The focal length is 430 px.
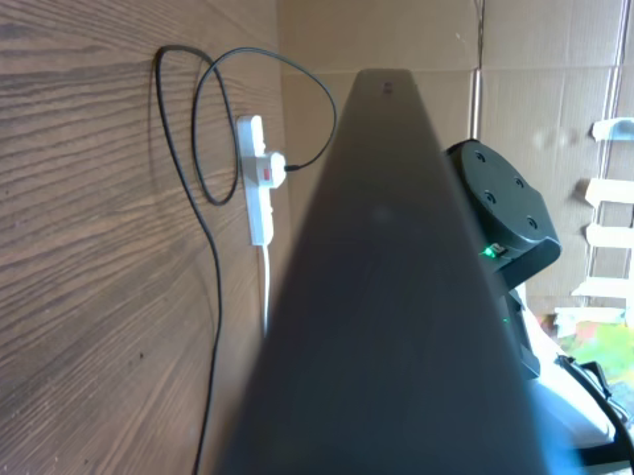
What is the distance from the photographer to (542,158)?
3.121 feet

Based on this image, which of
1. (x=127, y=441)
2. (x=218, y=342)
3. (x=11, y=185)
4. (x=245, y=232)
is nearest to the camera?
(x=11, y=185)

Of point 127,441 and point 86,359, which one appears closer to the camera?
point 86,359

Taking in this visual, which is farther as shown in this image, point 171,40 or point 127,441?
point 171,40

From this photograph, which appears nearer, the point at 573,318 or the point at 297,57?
the point at 297,57

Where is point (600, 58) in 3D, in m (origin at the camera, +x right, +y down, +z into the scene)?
(0.619, -0.392, 0.883)

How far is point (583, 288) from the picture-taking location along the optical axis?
102.7cm

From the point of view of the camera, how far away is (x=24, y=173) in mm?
255

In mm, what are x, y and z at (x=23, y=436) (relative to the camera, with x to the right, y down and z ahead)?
(-163, 111, 251)

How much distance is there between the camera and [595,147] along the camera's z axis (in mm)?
930

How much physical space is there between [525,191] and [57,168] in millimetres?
277

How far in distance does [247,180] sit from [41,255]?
0.418 m

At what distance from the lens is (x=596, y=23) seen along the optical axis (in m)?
0.867

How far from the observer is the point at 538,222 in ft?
0.647

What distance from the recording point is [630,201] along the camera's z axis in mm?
954

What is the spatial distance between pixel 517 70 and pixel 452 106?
0.518 feet

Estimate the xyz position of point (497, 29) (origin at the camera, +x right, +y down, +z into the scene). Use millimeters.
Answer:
(389, -449, 892)

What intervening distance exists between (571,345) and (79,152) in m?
1.182

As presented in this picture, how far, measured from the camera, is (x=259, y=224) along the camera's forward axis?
709 millimetres

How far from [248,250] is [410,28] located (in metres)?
0.604

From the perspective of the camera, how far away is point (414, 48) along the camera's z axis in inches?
36.24

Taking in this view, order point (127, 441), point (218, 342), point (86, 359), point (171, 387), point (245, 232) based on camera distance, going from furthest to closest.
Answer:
point (245, 232) → point (218, 342) → point (171, 387) → point (127, 441) → point (86, 359)

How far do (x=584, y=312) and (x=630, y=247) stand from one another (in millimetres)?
196
